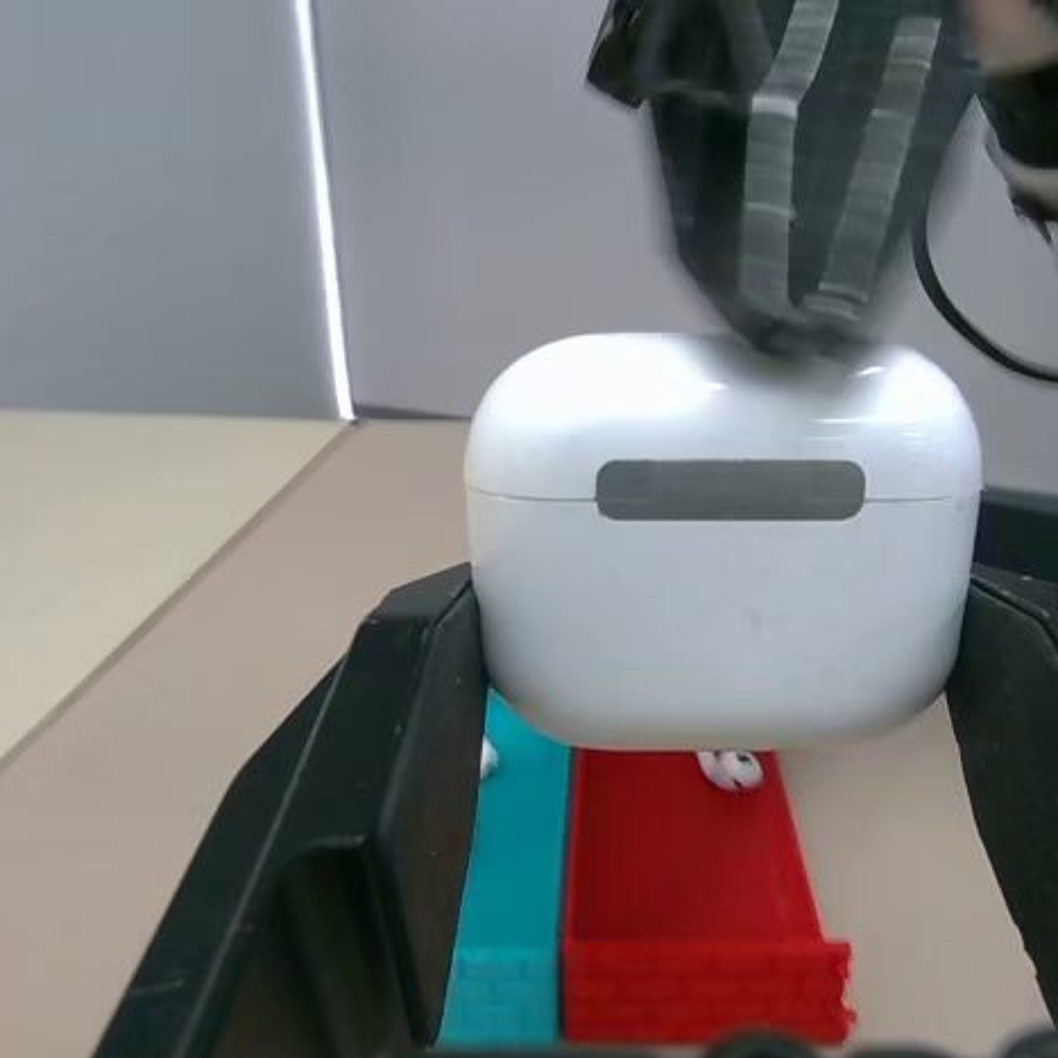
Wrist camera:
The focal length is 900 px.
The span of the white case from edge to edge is 1.9 inches.
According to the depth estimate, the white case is 3.3 inches from the camera.
